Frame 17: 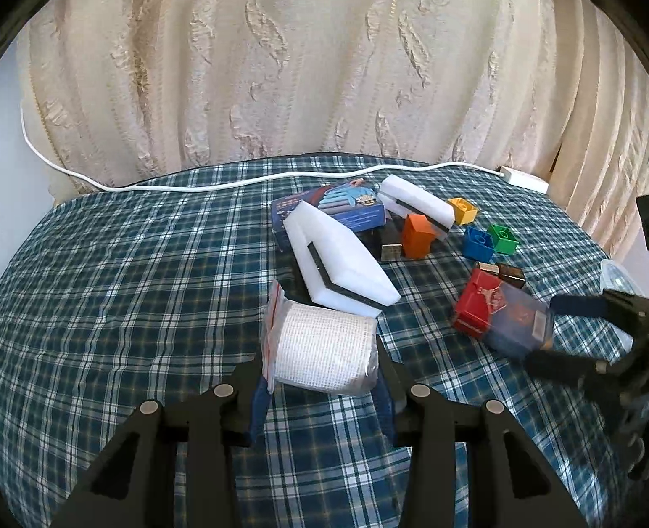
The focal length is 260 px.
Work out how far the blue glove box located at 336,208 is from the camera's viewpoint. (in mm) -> 201 millimeters
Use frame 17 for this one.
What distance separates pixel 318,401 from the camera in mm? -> 127 millimeters
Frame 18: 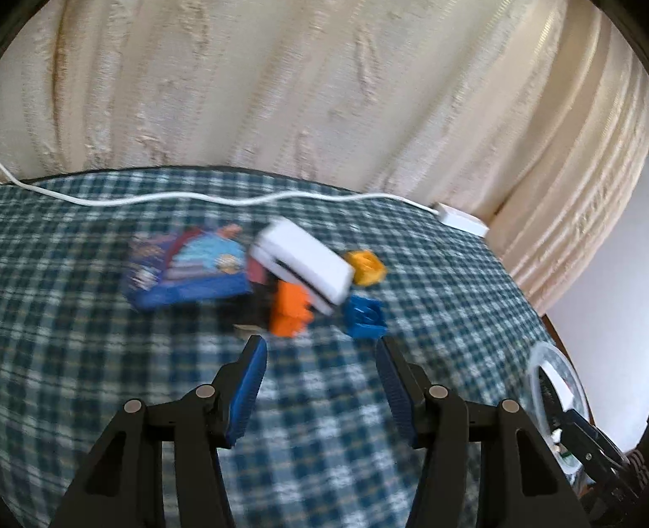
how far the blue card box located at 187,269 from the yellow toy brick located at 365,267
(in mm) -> 176 millimeters
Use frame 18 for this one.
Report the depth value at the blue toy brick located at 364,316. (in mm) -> 222 millimeters
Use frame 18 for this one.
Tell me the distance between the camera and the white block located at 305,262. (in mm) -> 217 millimeters
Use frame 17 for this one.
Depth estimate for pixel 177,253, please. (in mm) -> 212 millimeters
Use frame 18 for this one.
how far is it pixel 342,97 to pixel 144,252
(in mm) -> 310 millimeters
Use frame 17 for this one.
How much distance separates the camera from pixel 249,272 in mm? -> 198 millimeters
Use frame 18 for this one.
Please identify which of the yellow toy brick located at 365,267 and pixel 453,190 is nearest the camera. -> the yellow toy brick located at 365,267
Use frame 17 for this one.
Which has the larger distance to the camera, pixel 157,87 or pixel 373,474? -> pixel 157,87
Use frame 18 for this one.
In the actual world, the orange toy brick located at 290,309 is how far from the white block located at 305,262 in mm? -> 47 millimeters
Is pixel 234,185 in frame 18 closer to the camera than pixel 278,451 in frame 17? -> no
